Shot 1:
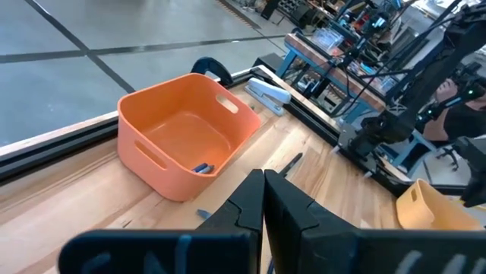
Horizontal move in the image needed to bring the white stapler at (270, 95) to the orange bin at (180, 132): left.
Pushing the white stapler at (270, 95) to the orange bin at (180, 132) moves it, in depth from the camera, closer
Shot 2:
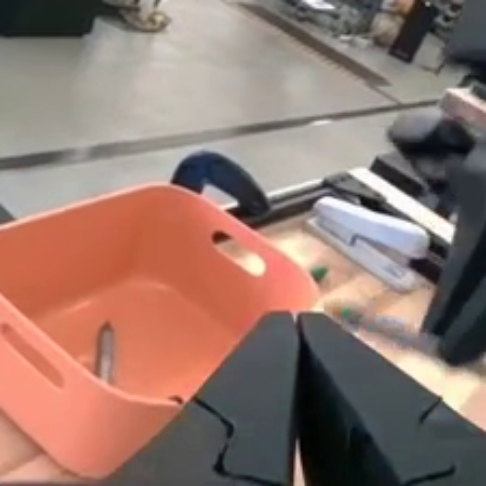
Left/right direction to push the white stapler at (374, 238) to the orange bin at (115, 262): left.
